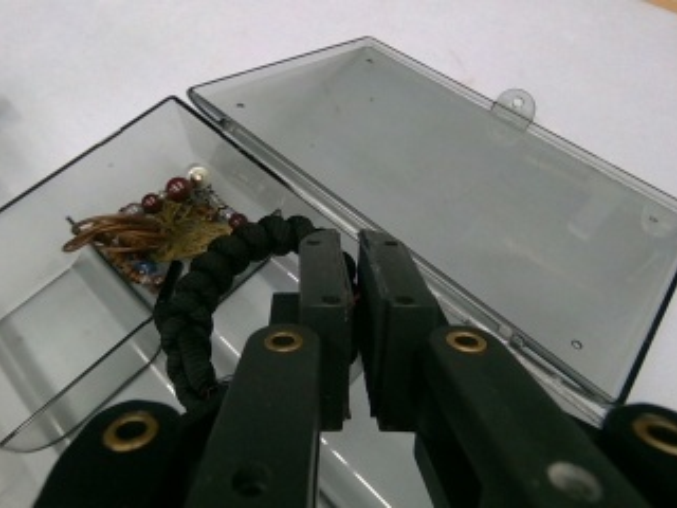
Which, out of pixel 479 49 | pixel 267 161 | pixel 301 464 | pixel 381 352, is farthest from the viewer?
pixel 479 49

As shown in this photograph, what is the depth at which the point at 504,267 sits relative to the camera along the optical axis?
7.50 inches

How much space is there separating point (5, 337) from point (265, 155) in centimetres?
12.6

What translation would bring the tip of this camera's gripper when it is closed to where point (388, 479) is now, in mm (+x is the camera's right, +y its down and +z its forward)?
(14, 67, 37)

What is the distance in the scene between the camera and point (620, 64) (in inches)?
9.91

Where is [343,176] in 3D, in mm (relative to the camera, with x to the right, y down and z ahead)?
(2, -36, 213)

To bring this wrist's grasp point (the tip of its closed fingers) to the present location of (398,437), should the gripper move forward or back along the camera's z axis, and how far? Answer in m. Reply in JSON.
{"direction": "forward", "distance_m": 0.043}

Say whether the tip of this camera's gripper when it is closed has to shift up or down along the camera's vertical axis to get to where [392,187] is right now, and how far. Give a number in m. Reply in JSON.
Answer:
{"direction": "up", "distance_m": 0.037}

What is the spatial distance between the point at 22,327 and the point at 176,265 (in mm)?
68

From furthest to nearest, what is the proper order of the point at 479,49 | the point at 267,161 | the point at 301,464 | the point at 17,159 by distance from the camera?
1. the point at 479,49
2. the point at 17,159
3. the point at 267,161
4. the point at 301,464

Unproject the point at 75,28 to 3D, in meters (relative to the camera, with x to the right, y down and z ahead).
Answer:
(-0.163, -0.140, 0.273)

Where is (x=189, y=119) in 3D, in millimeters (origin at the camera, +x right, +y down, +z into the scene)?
(-59, -53, 177)

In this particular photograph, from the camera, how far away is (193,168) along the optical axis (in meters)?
0.179

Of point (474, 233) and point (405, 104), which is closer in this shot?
point (474, 233)

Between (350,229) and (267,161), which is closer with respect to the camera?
(350,229)

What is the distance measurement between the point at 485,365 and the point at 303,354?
2.6 cm

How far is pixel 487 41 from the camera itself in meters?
0.262

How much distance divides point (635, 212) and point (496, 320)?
116 millimetres

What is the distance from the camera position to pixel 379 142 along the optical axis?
0.734ft

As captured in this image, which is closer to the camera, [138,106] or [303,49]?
[138,106]

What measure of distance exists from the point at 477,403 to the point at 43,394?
0.546 feet

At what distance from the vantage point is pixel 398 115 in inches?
9.16

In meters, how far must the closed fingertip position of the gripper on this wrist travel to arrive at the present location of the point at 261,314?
0.074

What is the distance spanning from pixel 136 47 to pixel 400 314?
263mm

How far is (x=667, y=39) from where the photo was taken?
0.262 metres

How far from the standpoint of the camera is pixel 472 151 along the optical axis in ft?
0.725

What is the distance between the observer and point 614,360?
0.171 metres
